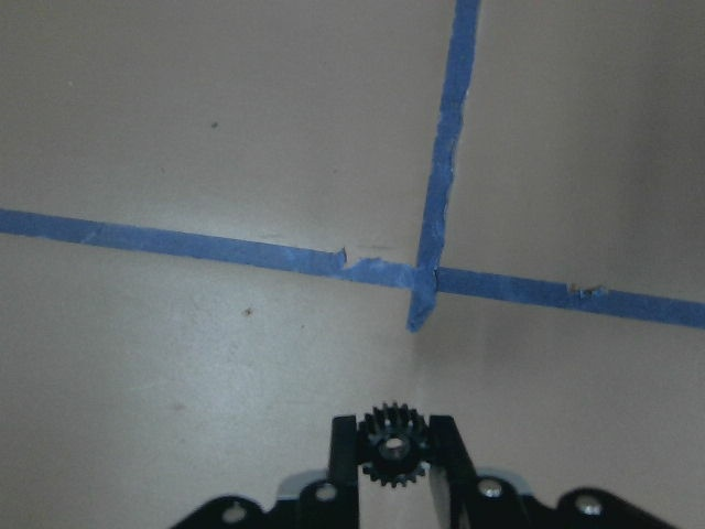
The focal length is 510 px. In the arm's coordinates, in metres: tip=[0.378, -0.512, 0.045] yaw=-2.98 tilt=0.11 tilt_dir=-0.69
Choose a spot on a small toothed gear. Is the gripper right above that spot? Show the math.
Small toothed gear: pixel (392, 432)
Where the gripper would land: (392, 449)
Gap right in the picture ~ 0.000 m
Gap up in the picture ~ 0.011 m
Picture right, in the arm's axes = (cos(yaw), sin(yaw)) = (cos(-2.98), sin(-2.98)) = (-0.987, -0.161)
Picture up, in the arm's axes = (-sin(yaw), cos(yaw)) = (0.161, -0.987)
Move = gap right * picture right + gap up * picture up = 0.000 * (-0.987, -0.161) + 0.011 * (0.161, -0.987) = (0.002, -0.011) m
New position = tip + move = (0.378, -0.512) + (0.002, -0.011) = (0.380, -0.523) m
Distance to move = sqrt(0.002**2 + (-0.011)**2) = 0.011 m
Lined up (within 0.02 m)? 0.011 < 0.02, so yes
